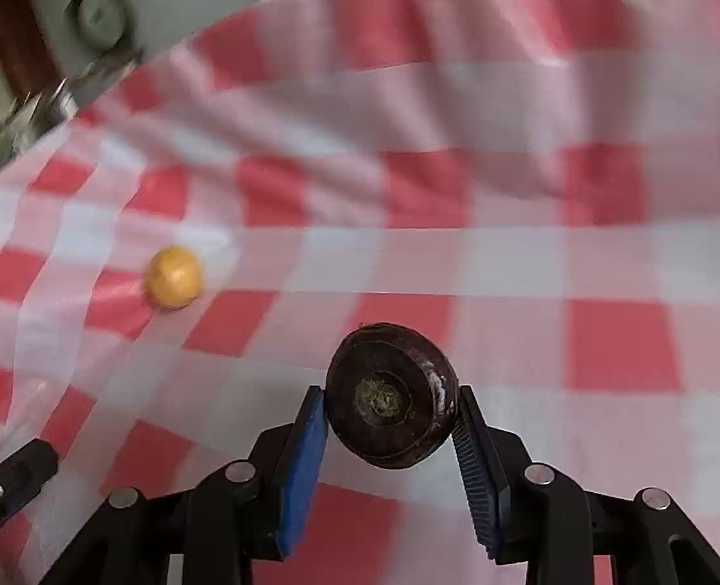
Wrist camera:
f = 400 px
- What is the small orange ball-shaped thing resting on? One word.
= Cloth
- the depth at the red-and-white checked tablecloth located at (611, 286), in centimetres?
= 17.7
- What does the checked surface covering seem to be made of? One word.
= Fabric
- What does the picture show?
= A black gripper with blue on a finger holds a dark, round object above a red-and-white checked cloth, with a small orange ball-shaped item lying behind it.
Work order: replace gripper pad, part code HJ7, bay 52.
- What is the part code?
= Part code HJ7
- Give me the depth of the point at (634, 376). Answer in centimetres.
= 13.9
